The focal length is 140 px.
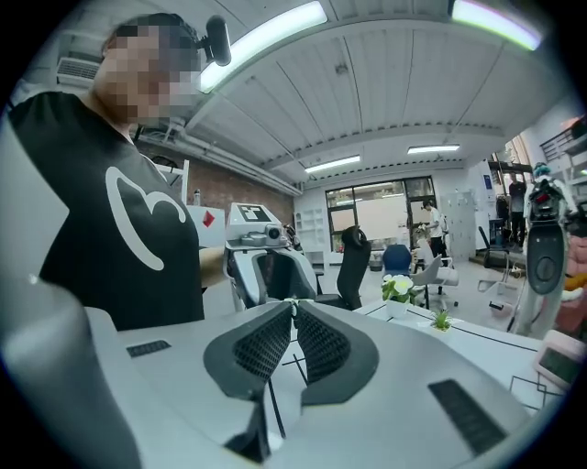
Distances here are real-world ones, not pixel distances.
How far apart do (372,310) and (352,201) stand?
4.05m

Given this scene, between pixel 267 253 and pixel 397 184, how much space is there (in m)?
4.66

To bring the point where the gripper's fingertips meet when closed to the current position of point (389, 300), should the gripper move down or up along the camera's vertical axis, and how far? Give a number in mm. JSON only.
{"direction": "down", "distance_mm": 169}

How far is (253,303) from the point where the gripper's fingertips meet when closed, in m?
0.04

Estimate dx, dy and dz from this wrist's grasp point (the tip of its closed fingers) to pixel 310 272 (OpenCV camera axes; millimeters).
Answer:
(30, -2, 75)

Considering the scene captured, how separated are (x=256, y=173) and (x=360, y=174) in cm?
299.3

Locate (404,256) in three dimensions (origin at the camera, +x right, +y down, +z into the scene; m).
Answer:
(1.651, 0.337, 1.722)

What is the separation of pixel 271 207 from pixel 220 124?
2.29 metres

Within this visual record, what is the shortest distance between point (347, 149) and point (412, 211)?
8.419ft

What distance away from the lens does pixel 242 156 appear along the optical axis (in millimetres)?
2678

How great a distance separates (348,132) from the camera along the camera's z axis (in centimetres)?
212.6

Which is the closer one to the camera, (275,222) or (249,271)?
(249,271)

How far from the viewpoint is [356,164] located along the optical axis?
3.34 meters

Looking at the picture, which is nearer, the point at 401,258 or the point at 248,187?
the point at 401,258

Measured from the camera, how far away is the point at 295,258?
7.78 inches

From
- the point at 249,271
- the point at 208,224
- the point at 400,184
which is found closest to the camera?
the point at 249,271

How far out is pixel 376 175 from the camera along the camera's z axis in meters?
3.56

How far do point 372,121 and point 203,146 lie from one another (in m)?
2.73

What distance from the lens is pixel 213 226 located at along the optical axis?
153.1cm

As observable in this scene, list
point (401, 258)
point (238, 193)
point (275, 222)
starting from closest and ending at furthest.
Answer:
point (275, 222) → point (401, 258) → point (238, 193)

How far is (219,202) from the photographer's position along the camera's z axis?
2.37m

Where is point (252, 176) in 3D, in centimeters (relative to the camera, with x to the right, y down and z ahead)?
(-90.2, -128.5, 288.0)

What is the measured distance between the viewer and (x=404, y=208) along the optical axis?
10.964 feet

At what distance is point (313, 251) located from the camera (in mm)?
4370

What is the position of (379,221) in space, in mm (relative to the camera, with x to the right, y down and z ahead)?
(2518, -383, 3692)

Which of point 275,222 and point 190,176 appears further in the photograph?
point 190,176

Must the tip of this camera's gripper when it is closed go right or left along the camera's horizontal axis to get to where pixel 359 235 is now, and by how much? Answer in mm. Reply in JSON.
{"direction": "right", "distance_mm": 543}
